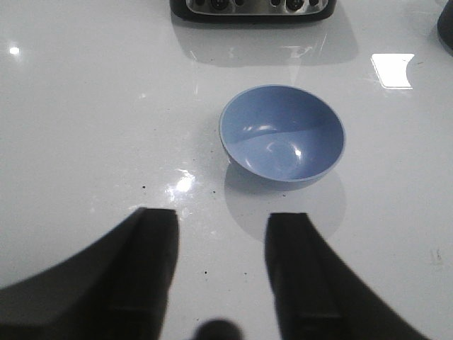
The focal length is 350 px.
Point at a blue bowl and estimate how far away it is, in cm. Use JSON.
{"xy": [280, 132], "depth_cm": 43.5}
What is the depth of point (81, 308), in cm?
6.8
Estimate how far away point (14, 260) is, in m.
0.334
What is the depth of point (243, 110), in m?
0.412
